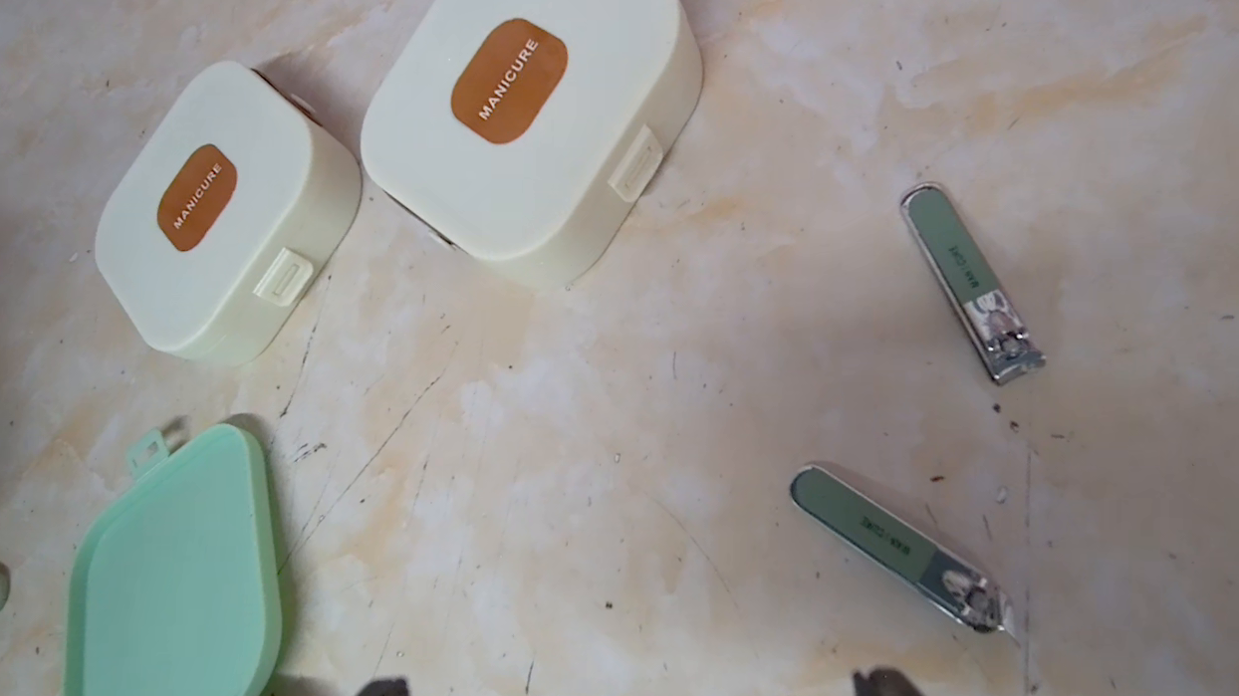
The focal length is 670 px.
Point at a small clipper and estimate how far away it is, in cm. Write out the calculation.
Location: (1000, 335)
Endpoints: (911, 190), (1021, 373)
Apparent span = sqrt((1021 - 911)**2 + (373 - 190)**2) = 214 px
True span ~ 5.8 cm
Distance = focal length * true span / apparent span = 670 * 5.8 / 214 = 18.2 cm
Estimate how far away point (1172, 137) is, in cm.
17.9
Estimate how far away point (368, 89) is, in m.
0.31
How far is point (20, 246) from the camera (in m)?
0.40
